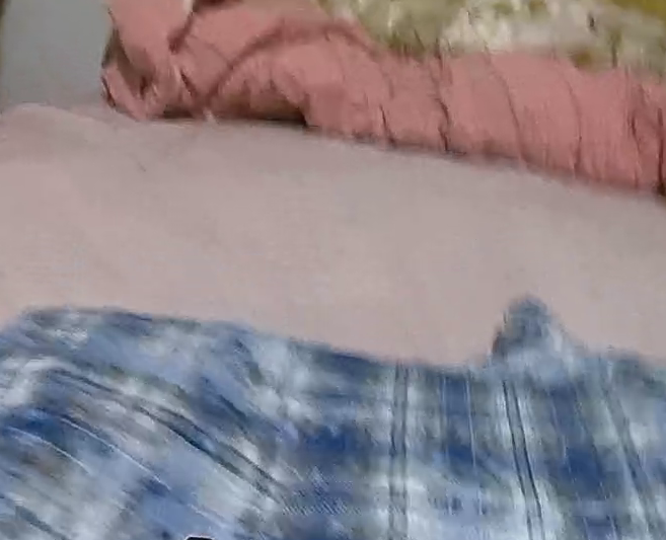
Q1. What's the straight distance from the pink bed at pixel (190, 236) over to the spot at pixel (127, 295) (centimeters)?
A1. 11 centimetres

Q2. Answer this for the image: the spot at pixel (349, 263) closer to the camera than the spot at pixel (315, 146)? Return a boolean.
A2. true

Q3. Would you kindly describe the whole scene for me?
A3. A blue and white plaid cloth fills the lower part of the view, with a smooth, pale pink surface beyond it. Across the top lies a bunched, salmon-pink fabric, with a yellowish-green and cream patterned area behind it. A plain greyish area shows in the top left corner, and the image is a little blurry.

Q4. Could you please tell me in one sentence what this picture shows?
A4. It is a slightly blurry view of several pieces of fabric lying on a pale pink, cloth-like surface, including a blue and white plaid one and a salmon-pink one.

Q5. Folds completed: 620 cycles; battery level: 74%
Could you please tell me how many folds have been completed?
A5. 620 cycles

Q6. Work out whether the spot at pixel (491, 27) or the pink bed at pixel (190, 236) is the more distant one.
A6. the spot at pixel (491, 27)

